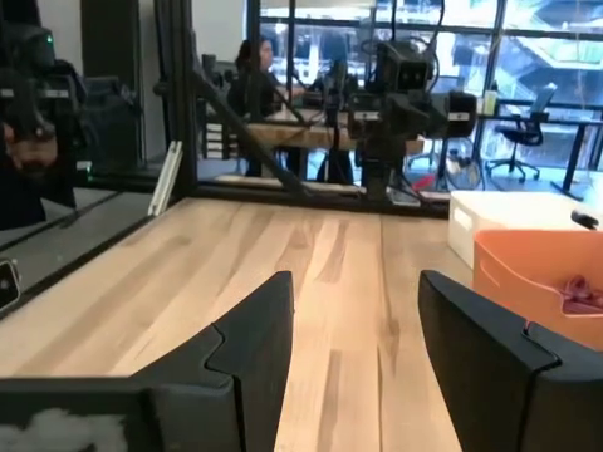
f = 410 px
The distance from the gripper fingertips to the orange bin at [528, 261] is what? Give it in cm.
44.6 cm
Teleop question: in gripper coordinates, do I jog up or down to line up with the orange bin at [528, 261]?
down
